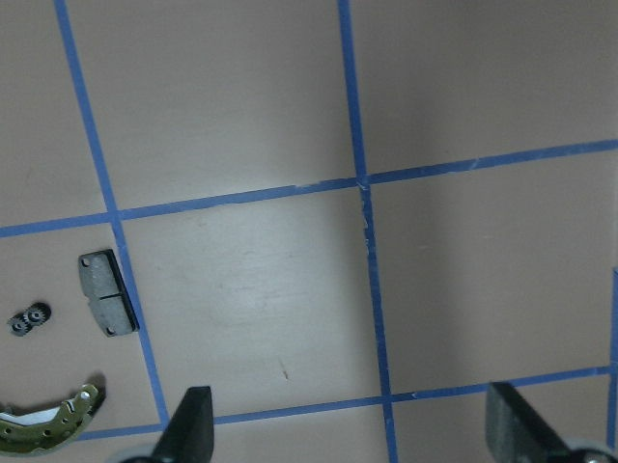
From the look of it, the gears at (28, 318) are 44 cm from the camera.
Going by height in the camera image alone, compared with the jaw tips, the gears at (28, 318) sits higher.
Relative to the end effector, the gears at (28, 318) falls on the left.
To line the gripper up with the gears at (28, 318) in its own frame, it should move 30 cm left and 6 cm down.
